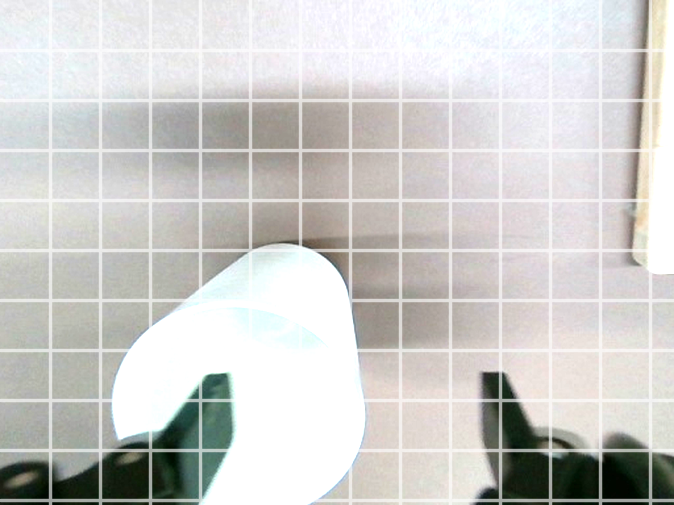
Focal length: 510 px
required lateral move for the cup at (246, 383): Left
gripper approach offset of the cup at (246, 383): 3.8 centimeters
